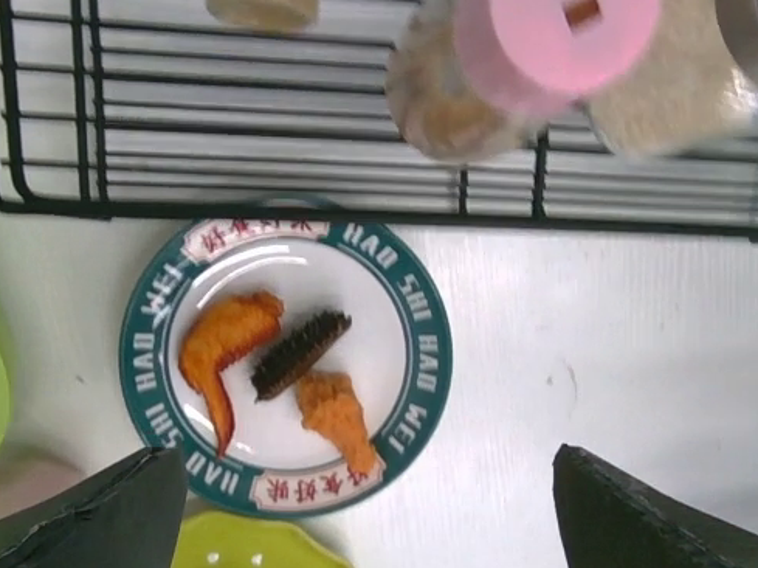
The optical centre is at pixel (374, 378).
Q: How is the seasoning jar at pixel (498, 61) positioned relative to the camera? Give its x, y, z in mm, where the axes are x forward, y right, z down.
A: 176, 33, -83
